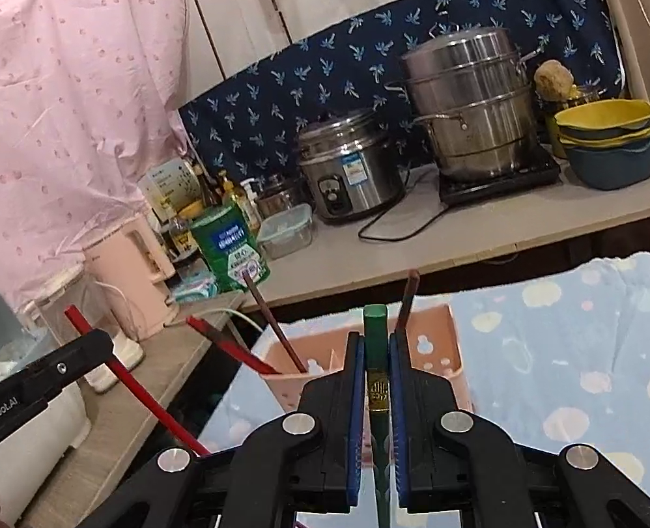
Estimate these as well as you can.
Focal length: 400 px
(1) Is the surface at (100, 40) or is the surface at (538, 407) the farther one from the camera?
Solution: The surface at (100, 40)
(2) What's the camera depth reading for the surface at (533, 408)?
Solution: 14.5 inches
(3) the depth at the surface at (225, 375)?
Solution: 37.1 inches
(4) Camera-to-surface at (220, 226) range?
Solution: 33.6 inches
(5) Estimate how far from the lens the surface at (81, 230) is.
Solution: 36.2 inches
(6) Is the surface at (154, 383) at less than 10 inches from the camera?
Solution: Nope
